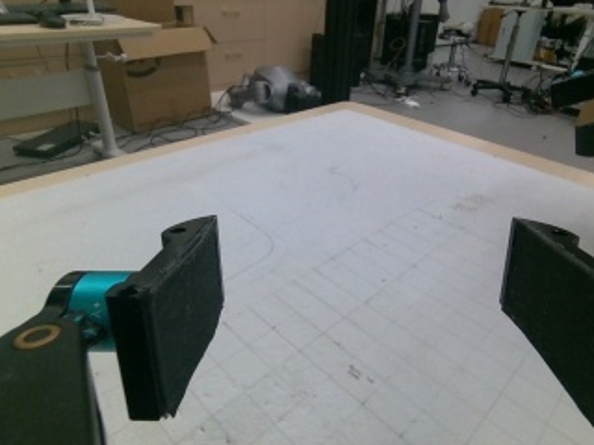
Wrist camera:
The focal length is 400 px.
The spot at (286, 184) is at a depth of 41.6 centimeters.
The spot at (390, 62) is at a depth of 388.9 centimeters.
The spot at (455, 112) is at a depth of 301.8 centimeters.
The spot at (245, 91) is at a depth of 265.7 centimeters.
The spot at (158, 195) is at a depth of 39.1 centimeters.
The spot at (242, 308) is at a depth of 26.4 centimeters.
